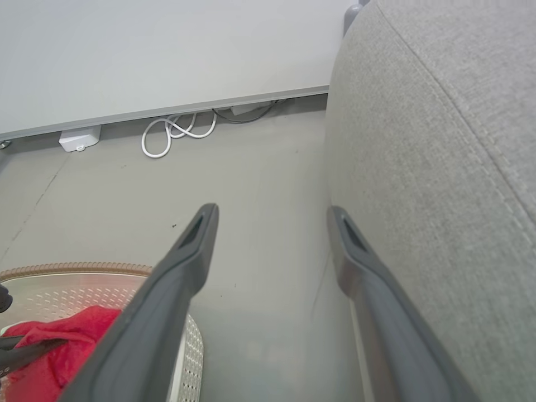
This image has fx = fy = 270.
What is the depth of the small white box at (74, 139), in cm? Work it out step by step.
Real size ≈ 9.9 cm
Endpoints: (59, 142), (99, 136)
Size in the image = √((99 - 59)² + (142 - 136)²) = 40 px
Distance from the camera = focal length · real size / size in the image = 270 · 9.9 / 40 = 66.8 cm
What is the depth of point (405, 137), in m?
0.16
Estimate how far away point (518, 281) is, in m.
0.09
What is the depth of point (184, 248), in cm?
8.5
